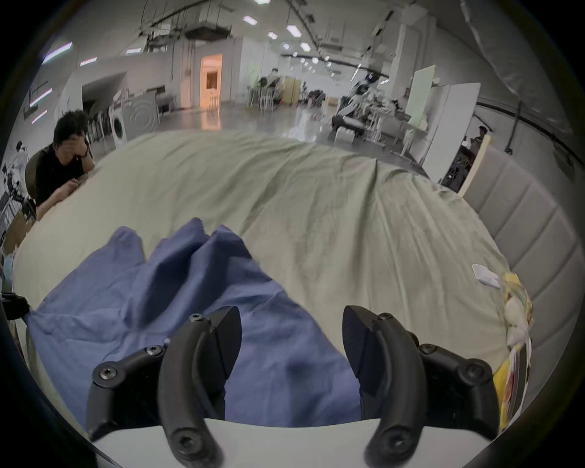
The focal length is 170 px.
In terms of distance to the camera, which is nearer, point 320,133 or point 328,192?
point 328,192

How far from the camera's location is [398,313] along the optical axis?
0.637ft

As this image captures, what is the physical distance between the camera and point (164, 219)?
0.832ft

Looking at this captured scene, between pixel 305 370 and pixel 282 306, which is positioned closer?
pixel 305 370

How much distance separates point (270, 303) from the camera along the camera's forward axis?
0.597 feet

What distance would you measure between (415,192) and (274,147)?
0.503m

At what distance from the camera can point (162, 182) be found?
332 millimetres

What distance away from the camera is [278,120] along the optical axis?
3457 mm

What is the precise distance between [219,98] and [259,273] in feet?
24.436

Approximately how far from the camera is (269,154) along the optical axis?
0.491 metres

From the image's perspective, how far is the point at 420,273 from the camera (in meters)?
0.245

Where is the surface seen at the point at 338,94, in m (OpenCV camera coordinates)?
(1.703, -5.187, 4.902)

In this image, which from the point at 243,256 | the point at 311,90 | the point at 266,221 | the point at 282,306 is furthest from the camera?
the point at 311,90

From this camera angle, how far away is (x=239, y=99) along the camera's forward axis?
486.7 cm

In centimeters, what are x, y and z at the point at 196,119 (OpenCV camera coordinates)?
(-258.8, -307.1, 350.0)

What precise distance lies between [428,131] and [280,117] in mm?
3431

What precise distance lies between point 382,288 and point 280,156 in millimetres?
449

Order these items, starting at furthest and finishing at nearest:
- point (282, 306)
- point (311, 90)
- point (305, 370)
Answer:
1. point (311, 90)
2. point (282, 306)
3. point (305, 370)

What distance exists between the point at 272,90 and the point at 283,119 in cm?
197.2

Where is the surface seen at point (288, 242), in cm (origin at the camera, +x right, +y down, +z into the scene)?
(-0.6, 1.3, 25.7)

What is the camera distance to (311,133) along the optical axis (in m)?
2.857

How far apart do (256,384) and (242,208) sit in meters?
0.264

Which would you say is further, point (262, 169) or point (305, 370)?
point (262, 169)
